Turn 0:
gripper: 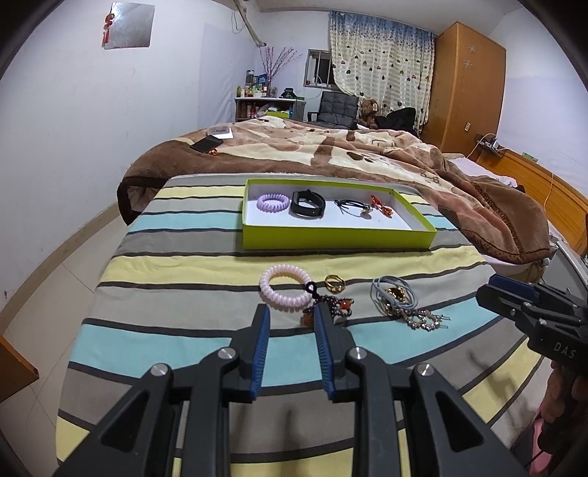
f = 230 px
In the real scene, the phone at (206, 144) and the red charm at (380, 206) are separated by 0.75 m, point to point.
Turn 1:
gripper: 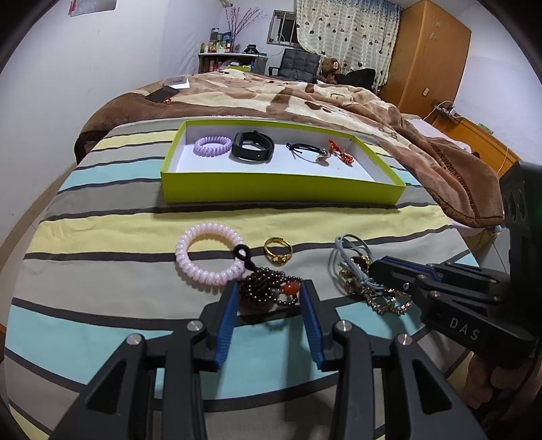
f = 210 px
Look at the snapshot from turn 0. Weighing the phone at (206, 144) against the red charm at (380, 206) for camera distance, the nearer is the red charm.
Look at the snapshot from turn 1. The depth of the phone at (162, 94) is 0.61 m.
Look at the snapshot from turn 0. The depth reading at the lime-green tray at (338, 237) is 0.27 m.
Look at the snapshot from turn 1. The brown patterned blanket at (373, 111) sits 0.97 m from the camera.
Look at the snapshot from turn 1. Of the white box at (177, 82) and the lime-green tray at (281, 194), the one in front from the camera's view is the lime-green tray.
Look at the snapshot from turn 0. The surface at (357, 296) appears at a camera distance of 0.22 m.
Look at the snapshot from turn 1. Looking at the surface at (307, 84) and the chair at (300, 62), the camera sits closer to the surface at (307, 84).
